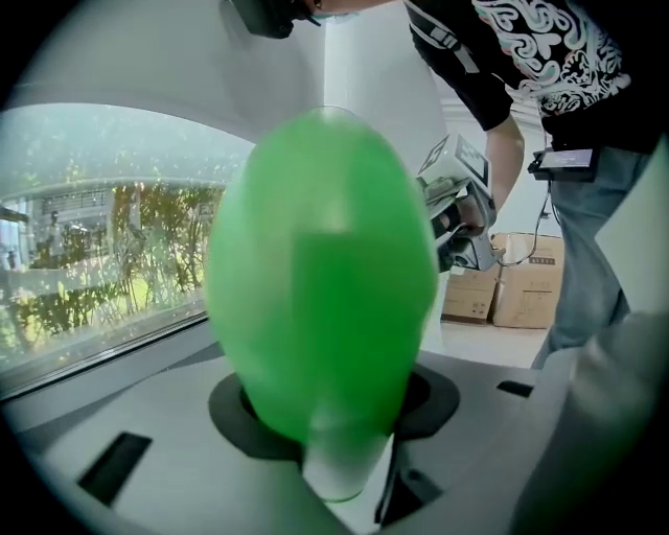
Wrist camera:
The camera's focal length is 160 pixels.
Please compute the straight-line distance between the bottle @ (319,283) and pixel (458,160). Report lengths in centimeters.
About 18.1cm apart.

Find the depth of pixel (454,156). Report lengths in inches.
Close to 4.5in.

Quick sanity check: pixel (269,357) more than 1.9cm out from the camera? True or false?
True

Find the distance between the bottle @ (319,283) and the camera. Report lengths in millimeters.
Around 44mm.

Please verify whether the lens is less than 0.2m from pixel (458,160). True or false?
True

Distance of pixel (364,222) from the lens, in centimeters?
Estimated at 4.5cm.

